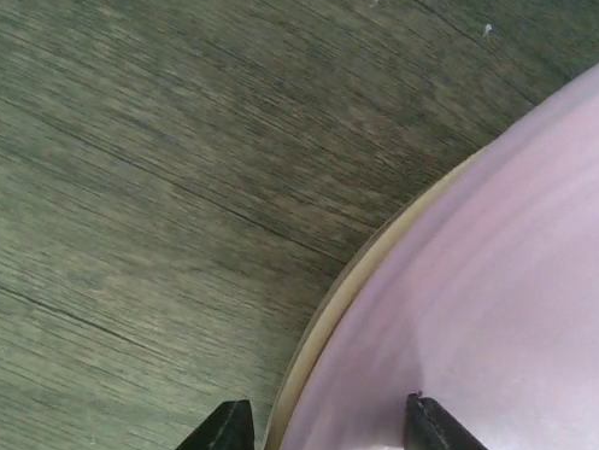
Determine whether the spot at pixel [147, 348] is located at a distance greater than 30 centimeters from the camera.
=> No.
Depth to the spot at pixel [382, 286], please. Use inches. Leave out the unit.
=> 3.3
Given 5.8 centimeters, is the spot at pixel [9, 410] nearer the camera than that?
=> No.
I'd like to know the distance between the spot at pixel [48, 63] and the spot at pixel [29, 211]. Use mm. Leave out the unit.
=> 37
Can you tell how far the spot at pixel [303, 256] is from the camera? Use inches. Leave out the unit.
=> 5.0
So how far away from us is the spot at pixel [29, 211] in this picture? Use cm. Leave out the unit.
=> 12.5
